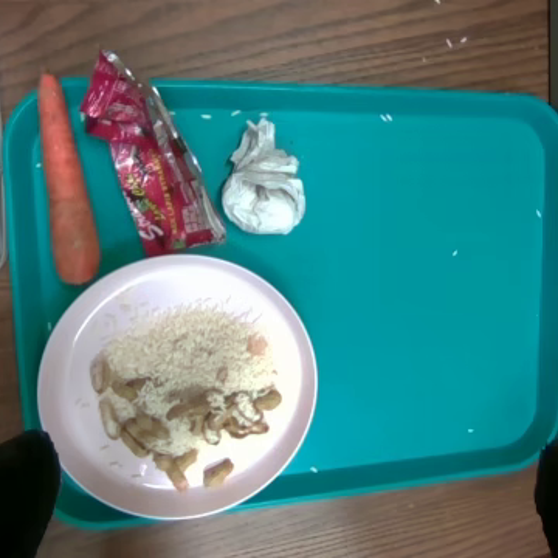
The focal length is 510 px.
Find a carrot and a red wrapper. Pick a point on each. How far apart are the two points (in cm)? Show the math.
Carrot: at (72, 217), depth ≈ 30.9 cm
Red wrapper: at (179, 223), depth ≈ 33.5 cm
Offset across the image ≈ 6.0 cm
Depth offset = 33.5 − 30.9 = 2.6 cm
Distance = √(offset across the image² + depth offset²) = √(6.0² + 2.6²) = 6.5 cm
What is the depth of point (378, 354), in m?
0.394
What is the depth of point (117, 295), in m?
0.335
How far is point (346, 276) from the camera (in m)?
0.381
